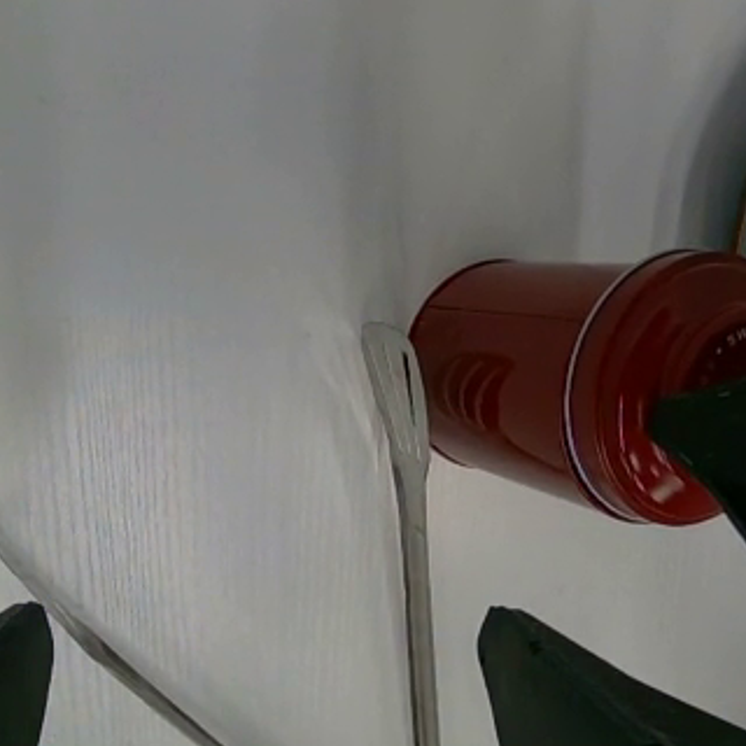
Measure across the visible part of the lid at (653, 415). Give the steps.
Physical size ≈ 8.3 cm
Edges: (604, 506), (739, 258)
Size in pixels = √((739 − 604)² + (506 − 258)²) = 282 px
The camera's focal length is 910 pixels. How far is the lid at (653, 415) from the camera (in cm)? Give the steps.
Depth = focal length × physical size ÷ size in pixels = 910 × 8.3 ÷ 282 = 26.8 cm
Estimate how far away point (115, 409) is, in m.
0.33
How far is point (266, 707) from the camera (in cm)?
37.7
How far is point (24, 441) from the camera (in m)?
0.32
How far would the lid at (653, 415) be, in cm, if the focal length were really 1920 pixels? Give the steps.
Depth = focal length × physical size ÷ size in pixels = 1920 × 8.3 ÷ 282 = 56.5 cm
